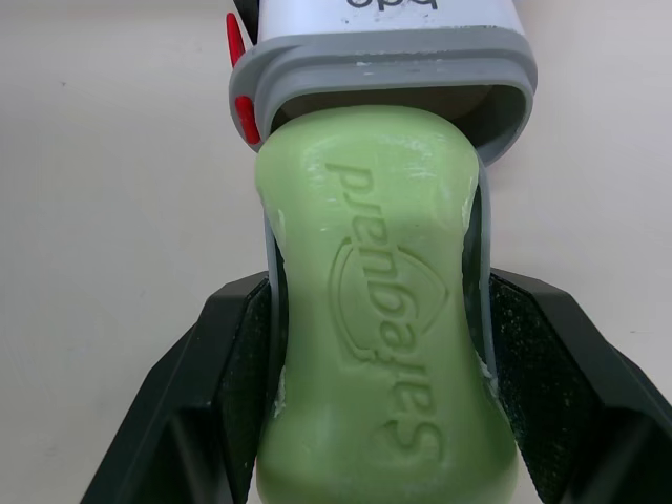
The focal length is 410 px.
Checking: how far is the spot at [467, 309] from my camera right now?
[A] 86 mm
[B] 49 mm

[A]

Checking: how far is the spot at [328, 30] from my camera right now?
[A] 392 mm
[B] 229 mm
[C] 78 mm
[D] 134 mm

[C]

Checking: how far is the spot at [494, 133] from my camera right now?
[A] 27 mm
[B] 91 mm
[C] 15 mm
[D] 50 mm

[B]

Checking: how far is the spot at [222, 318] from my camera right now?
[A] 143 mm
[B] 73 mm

[B]

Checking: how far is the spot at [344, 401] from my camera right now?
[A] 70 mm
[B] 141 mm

[A]

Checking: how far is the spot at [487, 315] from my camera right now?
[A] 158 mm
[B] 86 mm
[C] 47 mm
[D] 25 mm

[B]

